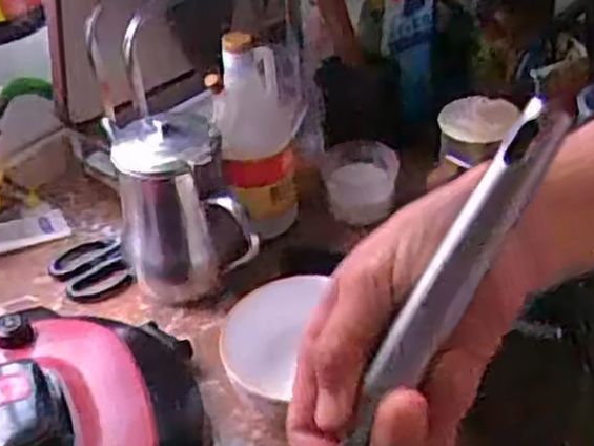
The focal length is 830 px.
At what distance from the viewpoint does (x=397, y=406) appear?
11.25 inches

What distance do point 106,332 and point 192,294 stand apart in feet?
0.34

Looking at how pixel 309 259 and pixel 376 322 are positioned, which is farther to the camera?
pixel 309 259

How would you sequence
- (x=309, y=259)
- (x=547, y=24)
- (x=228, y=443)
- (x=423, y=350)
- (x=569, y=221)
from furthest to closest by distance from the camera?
(x=547, y=24), (x=309, y=259), (x=228, y=443), (x=569, y=221), (x=423, y=350)

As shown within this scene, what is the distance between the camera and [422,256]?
0.996 feet

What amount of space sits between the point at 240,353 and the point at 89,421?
0.451 feet

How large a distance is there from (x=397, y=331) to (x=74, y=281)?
0.60m

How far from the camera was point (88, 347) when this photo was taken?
2.239ft

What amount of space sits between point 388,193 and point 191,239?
227 mm

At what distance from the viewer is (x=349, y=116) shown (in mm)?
994

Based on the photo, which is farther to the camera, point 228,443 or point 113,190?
point 113,190

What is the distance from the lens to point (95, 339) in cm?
69.7

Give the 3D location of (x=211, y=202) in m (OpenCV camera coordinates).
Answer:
(-0.074, -0.018, 0.722)

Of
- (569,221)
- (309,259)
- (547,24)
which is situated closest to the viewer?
(569,221)

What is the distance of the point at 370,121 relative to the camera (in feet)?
3.33

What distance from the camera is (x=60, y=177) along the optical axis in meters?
0.99

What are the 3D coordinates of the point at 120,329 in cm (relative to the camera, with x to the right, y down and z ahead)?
(-15.5, 9.4, 72.7)

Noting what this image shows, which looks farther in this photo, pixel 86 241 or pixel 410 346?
pixel 86 241

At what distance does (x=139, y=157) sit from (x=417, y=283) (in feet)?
1.57

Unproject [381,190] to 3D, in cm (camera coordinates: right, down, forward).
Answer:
(8.6, -3.3, 85.2)

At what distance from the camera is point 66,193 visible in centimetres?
95.7

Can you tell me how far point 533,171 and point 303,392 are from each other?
0.12m

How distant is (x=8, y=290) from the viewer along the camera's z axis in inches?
32.97
